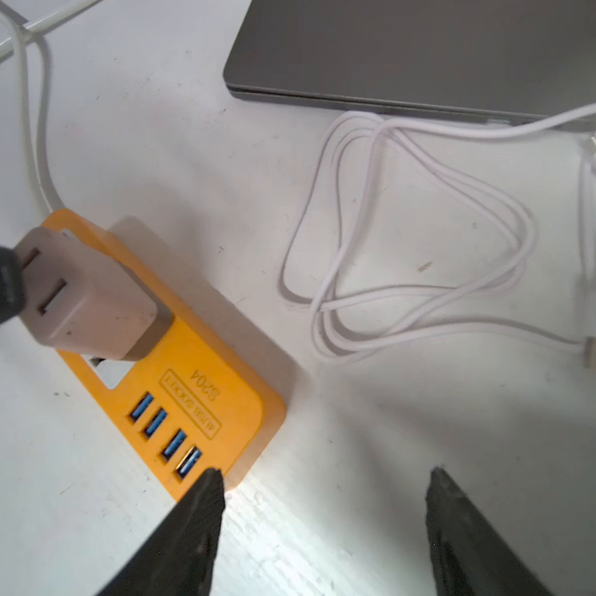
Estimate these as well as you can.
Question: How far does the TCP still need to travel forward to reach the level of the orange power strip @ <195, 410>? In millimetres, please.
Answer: Estimated 39mm.

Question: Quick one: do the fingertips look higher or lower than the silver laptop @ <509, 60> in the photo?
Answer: The fingertips are lower in the photo.

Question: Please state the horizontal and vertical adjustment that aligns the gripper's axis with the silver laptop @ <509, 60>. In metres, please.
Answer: Move the gripper 0.099m to the right and 0.113m up.

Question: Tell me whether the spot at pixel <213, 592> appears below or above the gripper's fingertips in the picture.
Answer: In the picture, the spot at pixel <213, 592> is below the gripper's fingertips.

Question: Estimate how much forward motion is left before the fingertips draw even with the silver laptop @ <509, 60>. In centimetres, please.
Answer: 14.9cm from the fingertips.

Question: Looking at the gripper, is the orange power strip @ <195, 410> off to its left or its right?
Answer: I'm going with left.

